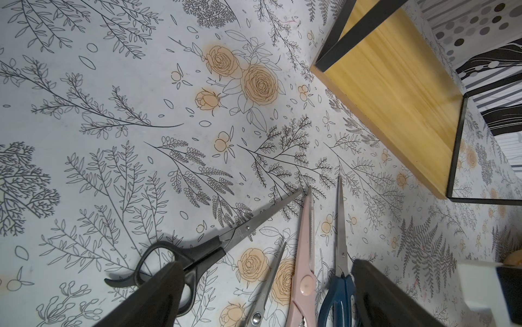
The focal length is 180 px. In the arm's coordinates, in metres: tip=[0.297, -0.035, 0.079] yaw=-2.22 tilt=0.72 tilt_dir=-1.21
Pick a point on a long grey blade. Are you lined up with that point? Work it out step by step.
Long grey blade: at (236, 234)
Going straight down, the gripper lands at: (231, 238)
Offset right in the image ≈ 0.005 m
Offset up in the image ≈ 0.002 m
Image right, in the arm's axes = (cos(yaw), sin(yaw)) = (cos(-2.22), sin(-2.22)) = (-0.605, -0.797)
Image up, in the arm's axes = (-sin(yaw), cos(yaw)) = (0.797, -0.605)
Move = offset right × image right + offset up × image up = 0.005 × (-0.605, -0.797) + 0.002 × (0.797, -0.605) = (-0.001, -0.005) m
New position = tip + move = (0.297, -0.035) + (-0.001, -0.005) = (0.296, -0.040) m
Distance to move = √((-0.001)² + (-0.005)²) = 0.005 m
Lined up (within 0.02 m)? 0.005 < 0.02, so yes
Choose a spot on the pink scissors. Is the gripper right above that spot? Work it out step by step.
Pink scissors: at (303, 279)
Going straight down, the gripper lands at: (231, 238)
Offset right in the image ≈ 0.070 m
Offset up in the image ≈ -0.042 m
Image right, in the arm's axes = (cos(yaw), sin(yaw)) = (cos(-2.22), sin(-2.22)) = (-0.605, -0.797)
Image up, in the arm's axes = (-sin(yaw), cos(yaw)) = (0.797, -0.605)
Move = offset right × image right + offset up × image up = 0.070 × (-0.605, -0.797) + (-0.042) × (0.797, -0.605) = (-0.076, -0.030) m
New position = tip + move = (0.297, -0.035) + (-0.076, -0.030) = (0.221, -0.065) m
Distance to move = √((-0.076)² + (-0.030)²) = 0.082 m
Lined up (within 0.02 m)? 0.082 ≥ 0.02, so no
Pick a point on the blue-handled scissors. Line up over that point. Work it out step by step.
Blue-handled scissors: at (338, 300)
Going straight down, the gripper lands at: (231, 238)
Offset right in the image ≈ 0.109 m
Offset up in the image ≈ -0.066 m
Image right, in the arm's axes = (cos(yaw), sin(yaw)) = (cos(-2.22), sin(-2.22)) = (-0.605, -0.797)
Image up, in the arm's axes = (-sin(yaw), cos(yaw)) = (0.797, -0.605)
Move = offset right × image right + offset up × image up = 0.109 × (-0.605, -0.797) + (-0.066) × (0.797, -0.605) = (-0.119, -0.047) m
New position = tip + move = (0.297, -0.035) + (-0.119, -0.047) = (0.178, -0.082) m
Distance to move = √((-0.119)² + (-0.047)²) = 0.128 m
Lined up before moving (within 0.02 m)? 0.128 ≥ 0.02, so no
